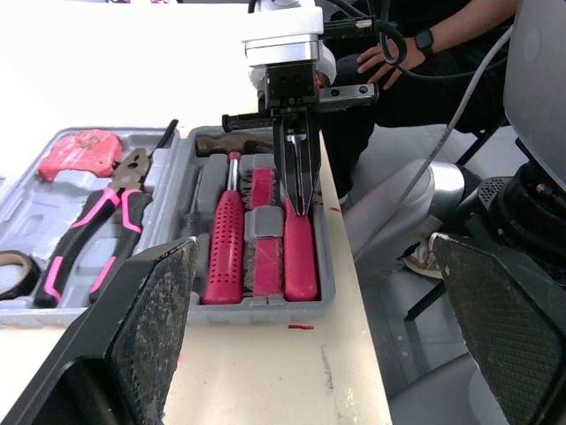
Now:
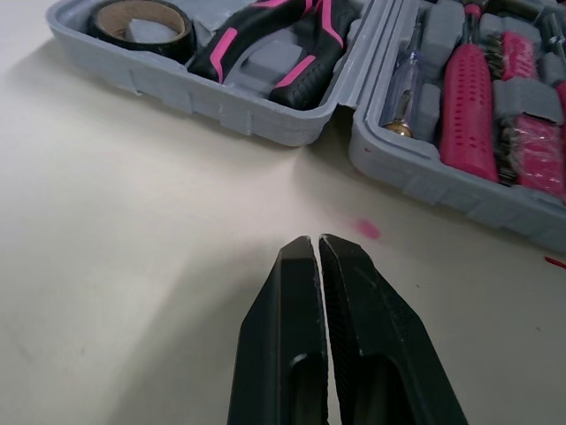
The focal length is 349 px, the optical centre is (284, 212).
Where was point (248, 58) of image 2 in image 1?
[78, 265]
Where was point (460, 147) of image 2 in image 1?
[212, 284]
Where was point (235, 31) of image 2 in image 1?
[61, 257]
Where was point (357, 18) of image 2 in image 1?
[149, 202]
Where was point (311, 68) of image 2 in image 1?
[113, 267]
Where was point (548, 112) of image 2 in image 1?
[273, 229]
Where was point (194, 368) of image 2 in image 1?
out of view
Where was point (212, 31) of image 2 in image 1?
[47, 259]
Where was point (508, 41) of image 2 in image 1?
[254, 176]
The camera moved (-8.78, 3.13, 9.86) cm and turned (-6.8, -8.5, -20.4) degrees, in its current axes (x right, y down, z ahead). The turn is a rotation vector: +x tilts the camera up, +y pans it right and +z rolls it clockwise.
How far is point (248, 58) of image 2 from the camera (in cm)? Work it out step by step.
Match in image 1: (78, 265)
Lens distortion: small
Corrected for the turn = (78, 265) rotated by (6.8, 8.5, 20.4) degrees = (144, 161)
Parallax in x = 144 - 248 = -104 px
Pixels from centre = 144 - 284 = -140 px
Depth = (focal length * move right - pixels from centre * move ahead) / parallax = (349 * (-8.78) - (-140) * 9.86) / (-104) = (-3064.22 - (-1380.4)) / (-104) = -1683.82 / (-104) = 16.2 cm
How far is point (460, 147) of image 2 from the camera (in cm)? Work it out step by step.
Match in image 1: (212, 284)
Lens distortion: small
Corrected for the turn = (212, 284) rotated by (6.8, 8.5, 20.4) degrees = (252, 222)
Parallax in x = 252 - 460 = -208 px
Pixels from centre = 252 - 284 = -32 px
Depth = (focal length * move right - pixels from centre * move ahead) / parallax = (349 * (-8.78) - (-32) * 9.86) / (-208) = (-3064.22 - (-315.52)) / (-208) = -2748.7 / (-208) = 13.2 cm
